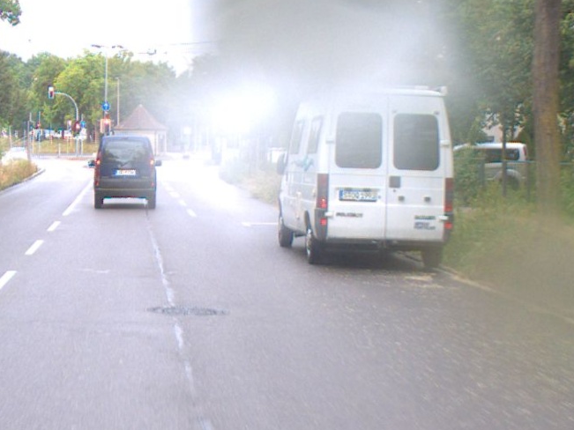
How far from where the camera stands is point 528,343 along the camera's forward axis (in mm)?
12509

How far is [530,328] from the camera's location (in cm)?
1369

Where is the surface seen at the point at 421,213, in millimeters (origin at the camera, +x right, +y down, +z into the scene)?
(1863, -21, 20221)

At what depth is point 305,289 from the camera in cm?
1644

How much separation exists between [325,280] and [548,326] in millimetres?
4364

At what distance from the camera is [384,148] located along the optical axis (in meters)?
20.0

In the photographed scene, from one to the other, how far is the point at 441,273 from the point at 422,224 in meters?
0.80

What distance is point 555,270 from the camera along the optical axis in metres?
17.1

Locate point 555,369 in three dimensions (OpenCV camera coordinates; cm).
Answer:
(200, 110, 1095)

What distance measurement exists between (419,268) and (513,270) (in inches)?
110

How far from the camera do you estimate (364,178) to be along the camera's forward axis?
2010 cm

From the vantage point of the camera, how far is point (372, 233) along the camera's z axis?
20.2 meters

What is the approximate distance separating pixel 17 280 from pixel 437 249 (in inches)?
265

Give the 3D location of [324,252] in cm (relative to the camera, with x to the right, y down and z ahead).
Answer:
(54, 51, 2074)

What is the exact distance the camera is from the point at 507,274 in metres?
17.9

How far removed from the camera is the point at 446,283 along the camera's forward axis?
1815cm
